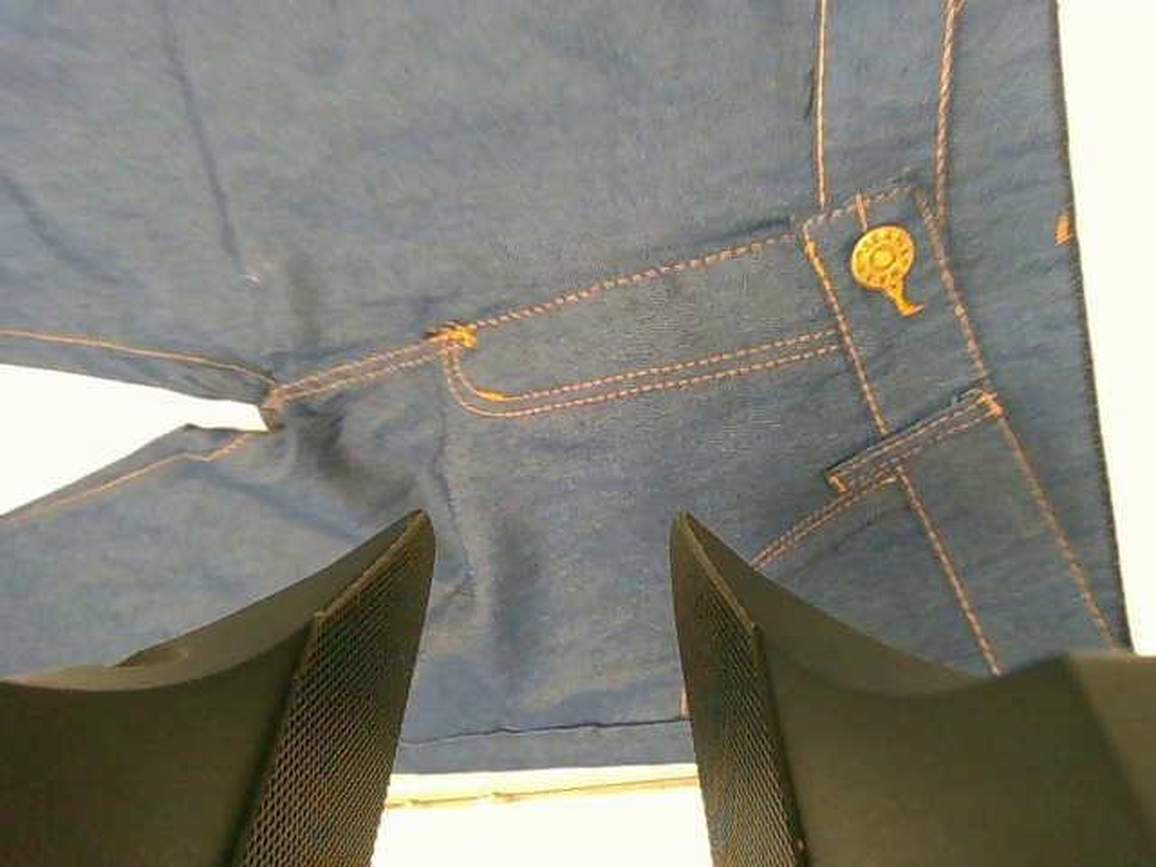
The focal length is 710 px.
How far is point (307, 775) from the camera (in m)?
0.080
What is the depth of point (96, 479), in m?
0.403
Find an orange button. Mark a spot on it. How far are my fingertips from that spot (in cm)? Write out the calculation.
Where the fingertips would meet: at (548, 523), depth: about 14.9 cm
Orange button: at (884, 259), depth: about 23.7 cm
Ahead = object depth - fingertip depth = 23.7 - 14.9 = 8.8 cm
Right of the fingertips: about 10.9 cm
Down from the fingertips: about -7.9 cm
Distance = sqrt(ahead^2 + right^2 + down^2) = sqrt(8.8^2 + 10.9^2 + (-7.9)^2) = 16.1 cm
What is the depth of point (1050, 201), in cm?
22.6
